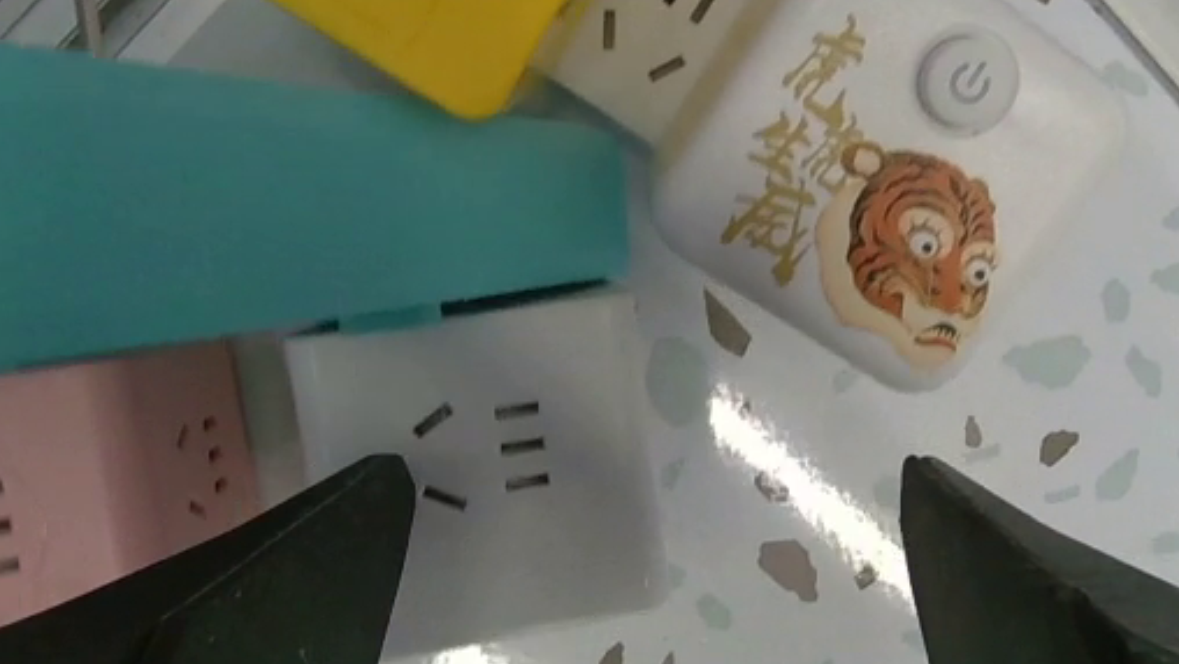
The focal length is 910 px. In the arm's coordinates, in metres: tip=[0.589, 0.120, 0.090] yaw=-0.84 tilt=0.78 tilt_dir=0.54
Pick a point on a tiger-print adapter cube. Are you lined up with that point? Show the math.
Tiger-print adapter cube: at (885, 145)
Where the gripper would land, going straight down: (640, 456)
Offset right in the picture ≈ 0.031 m
Offset up in the picture ≈ 0.051 m
Picture right, in the arm's axes = (cos(yaw), sin(yaw)) = (cos(-0.84), sin(-0.84)) = (0.667, -0.745)
Picture up, in the arm's axes = (-sin(yaw), cos(yaw)) = (0.745, 0.667)
Move = offset right × picture right + offset up × picture up = 0.031 × (0.667, -0.745) + 0.051 × (0.745, 0.667) = (0.059, 0.011) m
New position = tip + move = (0.589, 0.120) + (0.059, 0.011) = (0.648, 0.131) m
Distance to move = √(0.059² + 0.011²) = 0.060 m
Lined up (within 0.02 m)? 0.060 ≥ 0.02, so no
